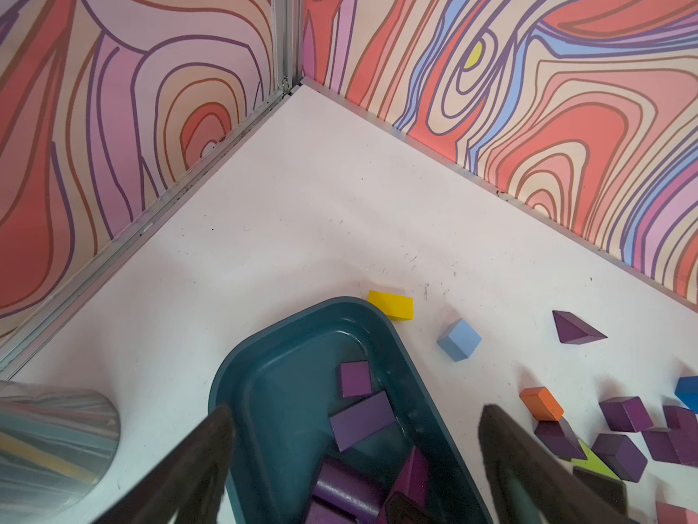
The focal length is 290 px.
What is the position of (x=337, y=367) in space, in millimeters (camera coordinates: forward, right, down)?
(298, -11, 100)

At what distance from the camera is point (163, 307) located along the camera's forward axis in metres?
0.305

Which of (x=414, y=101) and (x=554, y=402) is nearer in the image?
(x=554, y=402)

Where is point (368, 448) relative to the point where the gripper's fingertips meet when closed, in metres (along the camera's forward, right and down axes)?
(0.195, 0.017, 0.123)

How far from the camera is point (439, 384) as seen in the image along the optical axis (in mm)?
327

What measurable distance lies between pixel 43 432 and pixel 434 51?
526 mm

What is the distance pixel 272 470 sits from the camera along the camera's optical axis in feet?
0.882

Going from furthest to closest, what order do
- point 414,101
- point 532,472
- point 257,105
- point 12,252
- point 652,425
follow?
1. point 257,105
2. point 414,101
3. point 652,425
4. point 12,252
5. point 532,472

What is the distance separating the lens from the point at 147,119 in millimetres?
332

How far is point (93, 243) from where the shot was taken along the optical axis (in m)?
0.346

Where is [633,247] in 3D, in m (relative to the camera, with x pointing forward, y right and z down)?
(0.459, 0.459, -0.022)

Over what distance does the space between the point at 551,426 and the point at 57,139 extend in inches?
21.52

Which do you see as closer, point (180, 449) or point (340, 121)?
point (180, 449)

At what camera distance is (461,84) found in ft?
1.343

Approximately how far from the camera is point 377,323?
0.287 meters

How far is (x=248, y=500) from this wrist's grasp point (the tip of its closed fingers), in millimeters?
187

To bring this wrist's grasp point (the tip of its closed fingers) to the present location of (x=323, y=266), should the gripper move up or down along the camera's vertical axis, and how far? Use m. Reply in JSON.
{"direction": "up", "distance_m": 0.045}

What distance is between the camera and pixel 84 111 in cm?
27.2

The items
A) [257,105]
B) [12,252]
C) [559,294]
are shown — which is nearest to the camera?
[12,252]

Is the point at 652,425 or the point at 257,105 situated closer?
the point at 652,425

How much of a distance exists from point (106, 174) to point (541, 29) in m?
0.513

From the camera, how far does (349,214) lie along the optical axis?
394mm

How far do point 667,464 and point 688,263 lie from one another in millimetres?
285

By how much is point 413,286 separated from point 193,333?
0.824 ft

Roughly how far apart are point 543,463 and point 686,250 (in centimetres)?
58.5

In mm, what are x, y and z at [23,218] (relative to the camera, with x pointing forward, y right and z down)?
(271, -294, -37)

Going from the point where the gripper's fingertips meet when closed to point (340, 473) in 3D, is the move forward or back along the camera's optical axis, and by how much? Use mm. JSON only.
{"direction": "forward", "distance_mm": 158}
